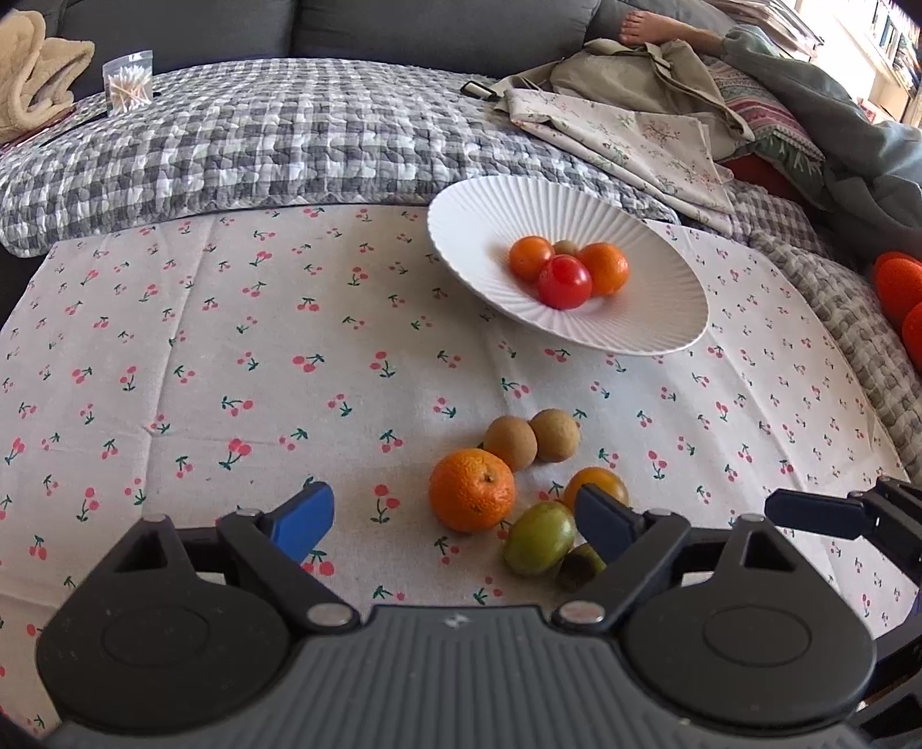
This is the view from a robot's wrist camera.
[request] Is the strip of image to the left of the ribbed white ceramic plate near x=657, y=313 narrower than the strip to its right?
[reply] No.
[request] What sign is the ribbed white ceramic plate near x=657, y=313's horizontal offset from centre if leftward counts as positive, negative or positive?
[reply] Negative.
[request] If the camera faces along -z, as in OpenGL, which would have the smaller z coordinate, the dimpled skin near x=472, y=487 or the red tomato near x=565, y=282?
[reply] The red tomato.
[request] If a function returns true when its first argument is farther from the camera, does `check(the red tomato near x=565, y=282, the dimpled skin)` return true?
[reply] Yes.
